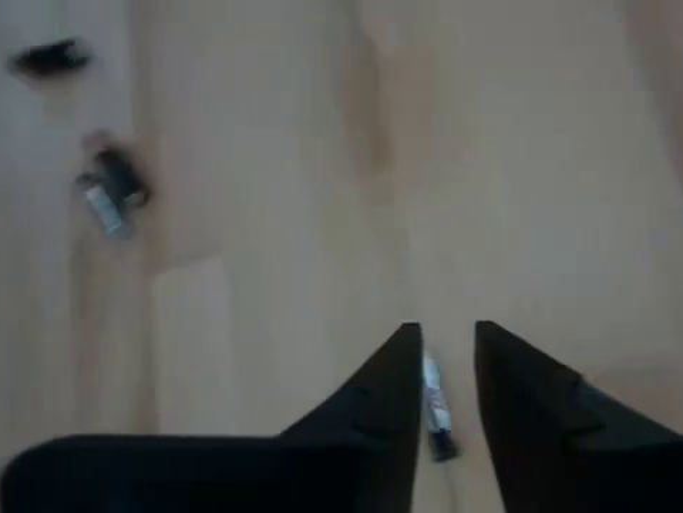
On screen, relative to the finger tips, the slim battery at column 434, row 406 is lower.
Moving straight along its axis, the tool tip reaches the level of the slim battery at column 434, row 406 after 2in.
